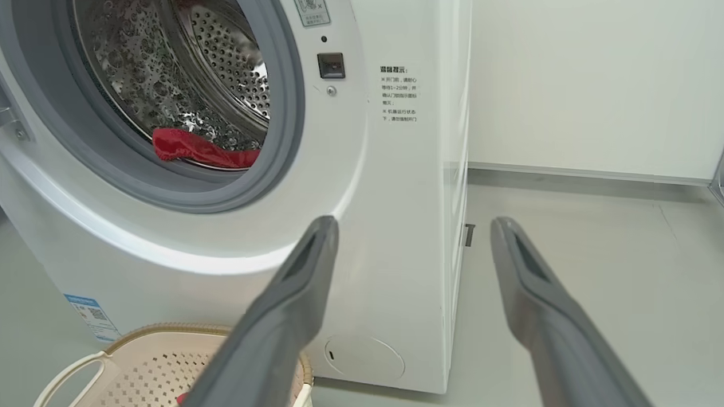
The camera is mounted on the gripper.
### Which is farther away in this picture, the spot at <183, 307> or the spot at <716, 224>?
spot at <716, 224>

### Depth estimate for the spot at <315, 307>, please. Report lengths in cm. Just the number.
8.7

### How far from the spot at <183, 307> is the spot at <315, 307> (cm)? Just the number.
48.6

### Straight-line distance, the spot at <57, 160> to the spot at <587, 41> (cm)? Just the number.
84.7

